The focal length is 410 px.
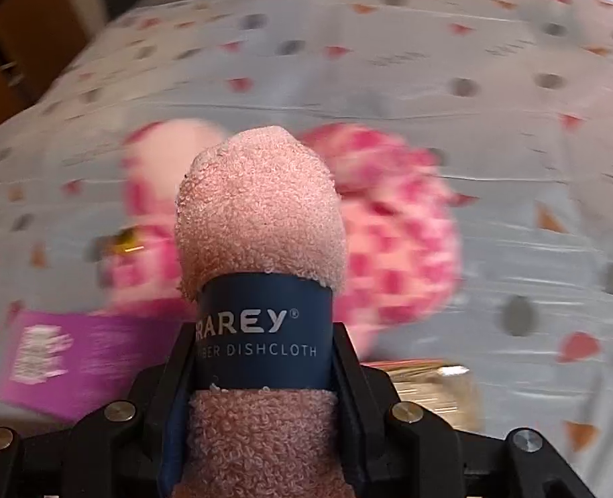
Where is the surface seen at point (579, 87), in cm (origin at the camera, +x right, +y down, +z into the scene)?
(30.8, -16.9, 35.6)

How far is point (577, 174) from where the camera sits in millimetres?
323

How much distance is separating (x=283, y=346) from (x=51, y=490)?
0.063m

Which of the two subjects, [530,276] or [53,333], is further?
[530,276]

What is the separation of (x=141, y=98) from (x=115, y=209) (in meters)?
0.172

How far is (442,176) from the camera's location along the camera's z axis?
357mm

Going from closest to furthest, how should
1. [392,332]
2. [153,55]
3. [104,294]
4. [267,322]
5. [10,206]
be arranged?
[267,322] → [392,332] → [104,294] → [10,206] → [153,55]

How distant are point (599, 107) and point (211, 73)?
0.457 metres

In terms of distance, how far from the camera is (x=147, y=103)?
17.96 inches

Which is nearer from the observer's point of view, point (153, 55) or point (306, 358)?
point (306, 358)

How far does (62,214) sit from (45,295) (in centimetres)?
9.8

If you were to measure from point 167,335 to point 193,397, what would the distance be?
102 mm

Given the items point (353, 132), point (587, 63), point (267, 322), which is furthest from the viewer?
point (587, 63)

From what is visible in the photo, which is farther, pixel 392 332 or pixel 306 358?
pixel 392 332

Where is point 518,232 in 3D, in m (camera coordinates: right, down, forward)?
(0.174, -0.011, 0.307)

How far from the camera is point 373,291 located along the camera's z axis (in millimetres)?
223

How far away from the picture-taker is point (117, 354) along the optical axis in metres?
0.184

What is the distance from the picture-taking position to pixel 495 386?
0.246 meters

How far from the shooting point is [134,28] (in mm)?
630

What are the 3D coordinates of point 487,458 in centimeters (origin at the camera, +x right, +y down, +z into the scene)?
(4.1, 4.7, 7.7)

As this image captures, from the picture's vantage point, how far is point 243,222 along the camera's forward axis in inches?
4.17

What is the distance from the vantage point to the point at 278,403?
0.287 ft

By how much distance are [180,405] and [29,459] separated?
0.124 feet
